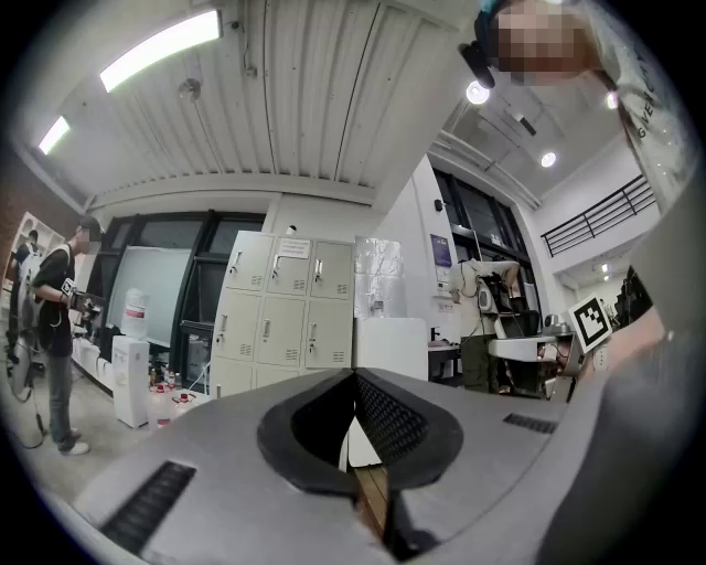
Work out how far the point at 488,211 is from the camera's viewpoint.
(A) 7.84 meters (B) 34.88 meters (C) 16.54 meters (D) 3.72 meters
Answer: (D)
Is the point at 320,286 in front of the point at 330,225, as seen from the camera?
(A) Yes (B) No
Answer: (A)
What's the camera depth reading for the point at 212,252?
(A) 0.87 meters (B) 3.60 meters (C) 1.77 meters
Answer: (C)
the point at 413,347 further than 2 meters from cam
(A) Yes (B) No
Answer: (B)
Compute the depth of the point at 206,256 in camera coordinates.
(A) 1.65 meters (B) 0.98 meters
Answer: (A)
The point at 305,171 — depth?
(A) 1.26 meters (B) 1.77 meters
Answer: (B)
